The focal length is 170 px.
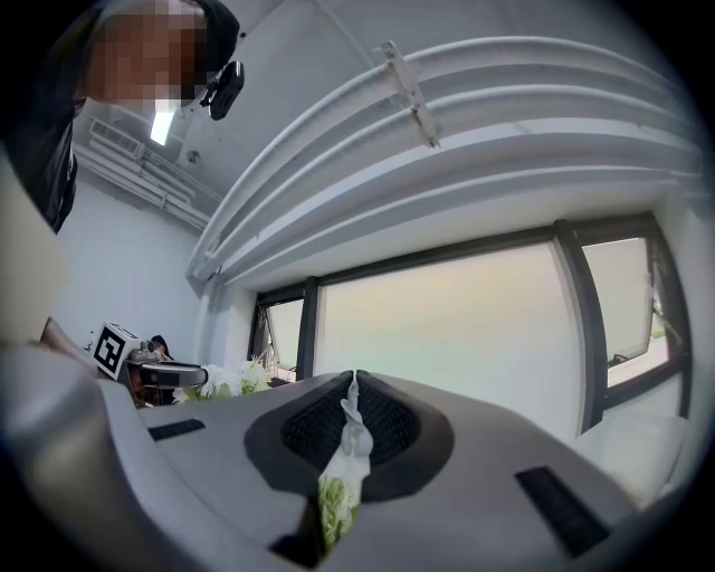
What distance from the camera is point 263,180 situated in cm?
65.2

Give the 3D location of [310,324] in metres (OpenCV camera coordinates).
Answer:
(-0.349, 0.270, 1.178)

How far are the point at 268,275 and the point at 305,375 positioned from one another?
0.808 meters

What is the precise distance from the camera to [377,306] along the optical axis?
1009 mm

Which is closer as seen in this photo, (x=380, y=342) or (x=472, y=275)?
(x=472, y=275)

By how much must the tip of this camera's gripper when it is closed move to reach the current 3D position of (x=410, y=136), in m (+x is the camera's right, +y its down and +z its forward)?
(0.203, -0.617, 0.388)

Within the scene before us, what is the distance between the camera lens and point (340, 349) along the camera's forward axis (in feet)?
3.503

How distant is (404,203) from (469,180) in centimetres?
30.2

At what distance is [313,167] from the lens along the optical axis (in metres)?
0.623

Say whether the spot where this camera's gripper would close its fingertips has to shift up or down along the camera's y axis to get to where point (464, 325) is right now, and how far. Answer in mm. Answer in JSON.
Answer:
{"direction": "down", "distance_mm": 131}

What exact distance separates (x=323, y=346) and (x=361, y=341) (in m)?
0.318

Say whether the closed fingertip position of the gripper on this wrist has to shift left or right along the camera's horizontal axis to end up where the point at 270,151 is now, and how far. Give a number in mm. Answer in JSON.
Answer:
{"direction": "left", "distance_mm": 346}

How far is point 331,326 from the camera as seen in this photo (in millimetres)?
1159

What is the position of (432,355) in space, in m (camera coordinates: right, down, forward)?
(0.368, 0.339, 0.761)

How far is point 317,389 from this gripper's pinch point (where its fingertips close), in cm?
2.9

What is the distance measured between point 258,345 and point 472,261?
1.940m

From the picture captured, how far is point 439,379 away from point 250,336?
1697 millimetres

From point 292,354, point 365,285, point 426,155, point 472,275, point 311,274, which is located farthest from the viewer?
point 292,354

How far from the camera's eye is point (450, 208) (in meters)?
0.580

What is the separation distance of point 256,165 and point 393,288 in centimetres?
94.0

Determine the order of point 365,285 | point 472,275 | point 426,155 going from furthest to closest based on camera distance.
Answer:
point 365,285 > point 472,275 > point 426,155

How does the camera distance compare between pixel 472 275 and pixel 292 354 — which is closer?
pixel 472 275

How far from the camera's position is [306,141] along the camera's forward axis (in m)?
0.509

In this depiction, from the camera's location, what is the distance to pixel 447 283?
0.821 meters

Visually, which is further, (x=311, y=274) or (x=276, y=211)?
(x=311, y=274)

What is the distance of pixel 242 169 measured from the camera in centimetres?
133.3

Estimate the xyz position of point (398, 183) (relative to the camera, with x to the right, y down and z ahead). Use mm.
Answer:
(184, -478, 698)
